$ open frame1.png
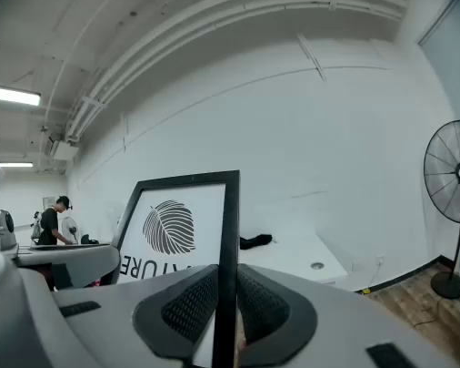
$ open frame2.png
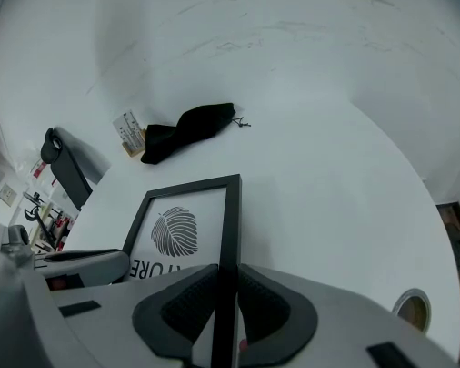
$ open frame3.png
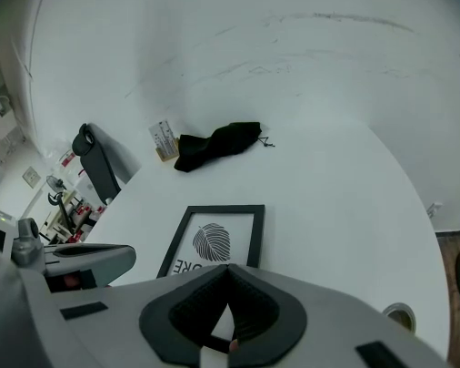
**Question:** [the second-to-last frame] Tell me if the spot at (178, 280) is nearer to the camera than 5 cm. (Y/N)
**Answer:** N

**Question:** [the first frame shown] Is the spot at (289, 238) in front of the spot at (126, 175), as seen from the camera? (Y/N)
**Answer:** Y

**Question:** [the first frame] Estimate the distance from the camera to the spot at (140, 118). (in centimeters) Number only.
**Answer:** 167.2

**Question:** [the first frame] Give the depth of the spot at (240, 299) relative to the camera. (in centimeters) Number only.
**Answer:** 8.7

